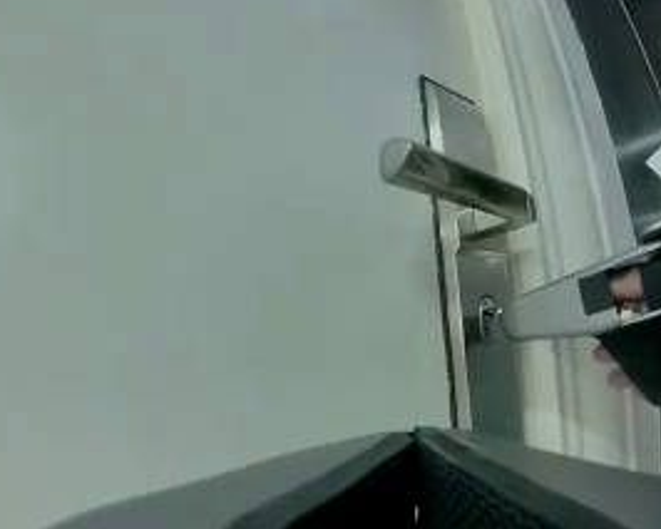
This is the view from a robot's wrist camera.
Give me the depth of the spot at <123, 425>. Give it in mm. Approximately 151 mm.
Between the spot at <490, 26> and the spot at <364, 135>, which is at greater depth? The spot at <490, 26> is further away.
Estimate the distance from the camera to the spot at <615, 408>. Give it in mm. About 267 mm.
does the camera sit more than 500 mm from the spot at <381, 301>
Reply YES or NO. NO
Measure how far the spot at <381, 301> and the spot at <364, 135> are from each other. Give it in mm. About 115 mm, straight-line.
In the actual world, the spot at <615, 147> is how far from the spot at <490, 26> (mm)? Somewhere around 298 mm.
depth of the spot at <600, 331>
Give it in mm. Maybe 157 mm.
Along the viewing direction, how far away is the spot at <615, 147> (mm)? About 451 mm from the camera.
